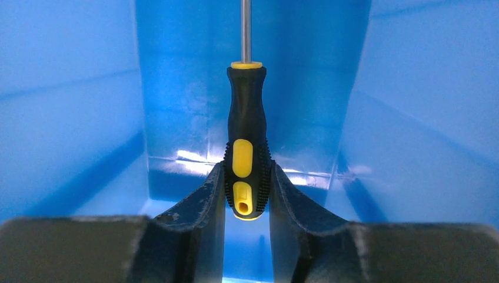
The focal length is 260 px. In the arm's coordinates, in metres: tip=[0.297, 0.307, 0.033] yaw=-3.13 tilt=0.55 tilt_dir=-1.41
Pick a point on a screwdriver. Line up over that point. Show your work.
Screwdriver: pixel (246, 158)
Going straight down, the gripper lands at: (248, 169)
Error right in the picture ≈ 0.001 m
Error up in the picture ≈ 0.016 m
Picture right, in the arm's axes = (cos(yaw), sin(yaw)) = (cos(-3.13), sin(-3.13)) = (-1.000, -0.012)
Picture up, in the arm's axes = (-sin(yaw), cos(yaw)) = (0.012, -1.000)
Move = error right × picture right + error up × picture up = 0.001 × (-1.000, -0.012) + 0.016 × (0.012, -1.000) = (-0.001, -0.016) m
Goal = tip + move = (0.297, 0.307) + (-0.001, -0.016) = (0.296, 0.291) m
Length of the move = √((-0.001)² + (-0.016)²) = 0.016 m
Already lined up (within 0.02 m)? 0.016 < 0.02, so yes
